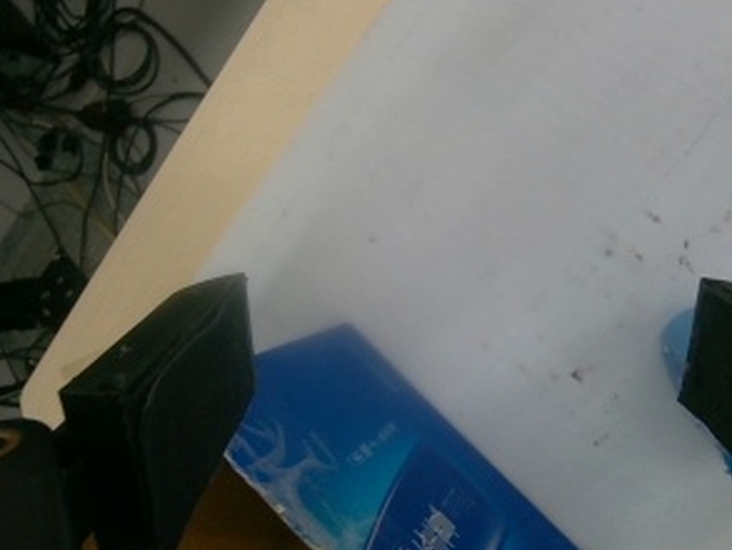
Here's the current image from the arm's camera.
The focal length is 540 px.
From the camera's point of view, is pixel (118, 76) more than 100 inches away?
no
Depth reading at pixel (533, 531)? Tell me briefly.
Pixel (533, 531) appears at a camera distance of 12.1 inches.
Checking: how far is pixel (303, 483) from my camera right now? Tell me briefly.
The range from the camera to pixel (303, 483) is 8.8 inches.
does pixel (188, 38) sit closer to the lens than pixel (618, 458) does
no
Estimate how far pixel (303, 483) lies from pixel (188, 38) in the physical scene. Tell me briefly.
Measured in 3D, the distance from pixel (188, 38) to pixel (303, 483) is 49.2 inches.
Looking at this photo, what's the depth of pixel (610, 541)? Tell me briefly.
Pixel (610, 541) lies at roughly 12.6 inches from the camera.
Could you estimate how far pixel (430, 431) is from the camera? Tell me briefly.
Pixel (430, 431) sits 12.8 inches from the camera.
